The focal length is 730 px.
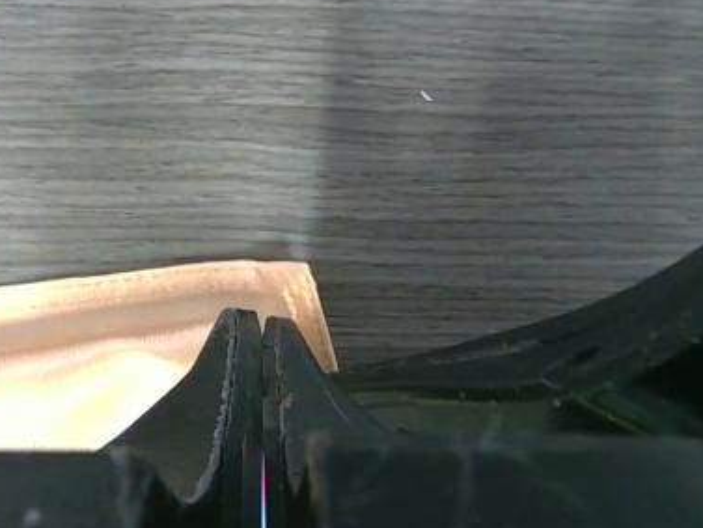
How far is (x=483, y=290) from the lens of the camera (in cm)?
18.0

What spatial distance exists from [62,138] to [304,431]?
102mm

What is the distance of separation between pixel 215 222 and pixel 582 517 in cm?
14.0

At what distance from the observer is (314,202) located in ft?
0.554

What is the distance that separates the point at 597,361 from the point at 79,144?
0.376ft

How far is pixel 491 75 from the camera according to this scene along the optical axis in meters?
0.168

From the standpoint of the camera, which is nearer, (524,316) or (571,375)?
(571,375)

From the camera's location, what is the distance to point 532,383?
0.386 feet

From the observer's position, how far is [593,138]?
175 mm

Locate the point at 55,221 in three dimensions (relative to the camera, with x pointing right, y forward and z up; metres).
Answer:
(-0.067, 0.160, 0.010)

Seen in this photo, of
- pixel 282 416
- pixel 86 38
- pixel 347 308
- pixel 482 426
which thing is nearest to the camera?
pixel 282 416

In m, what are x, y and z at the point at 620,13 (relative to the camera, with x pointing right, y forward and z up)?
(0.060, 0.169, 0.056)

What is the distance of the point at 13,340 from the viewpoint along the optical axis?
0.166m

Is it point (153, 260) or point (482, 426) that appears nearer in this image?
point (482, 426)

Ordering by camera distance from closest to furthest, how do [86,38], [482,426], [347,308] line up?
[482,426] → [86,38] → [347,308]

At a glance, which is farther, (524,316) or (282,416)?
(524,316)

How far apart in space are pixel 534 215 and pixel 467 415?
63 mm

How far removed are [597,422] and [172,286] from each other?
0.098 metres

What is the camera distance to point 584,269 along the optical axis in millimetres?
183

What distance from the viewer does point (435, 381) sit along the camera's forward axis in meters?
0.143

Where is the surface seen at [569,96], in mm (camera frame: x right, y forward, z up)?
(50, 172, 39)

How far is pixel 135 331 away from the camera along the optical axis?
17.0 centimetres

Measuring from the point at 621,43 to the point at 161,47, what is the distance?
0.104 m
